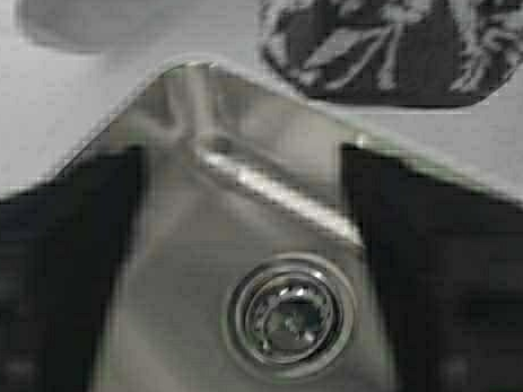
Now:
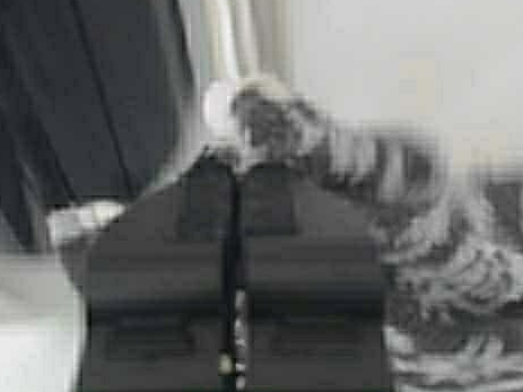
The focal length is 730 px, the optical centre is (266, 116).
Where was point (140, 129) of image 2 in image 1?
out of view
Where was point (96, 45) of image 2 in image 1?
out of view
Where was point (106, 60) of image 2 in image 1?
out of view
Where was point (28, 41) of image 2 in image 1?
out of view
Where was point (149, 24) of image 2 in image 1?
out of view
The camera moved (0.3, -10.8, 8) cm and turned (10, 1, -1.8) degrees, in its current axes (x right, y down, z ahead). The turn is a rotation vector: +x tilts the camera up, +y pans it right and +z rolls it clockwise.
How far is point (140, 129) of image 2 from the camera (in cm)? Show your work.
In image 1: out of view, so can't triangulate
Depth ≈ 42.2 cm
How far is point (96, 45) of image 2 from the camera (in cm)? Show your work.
In image 1: out of view, so can't triangulate
Depth ≈ 37.1 cm
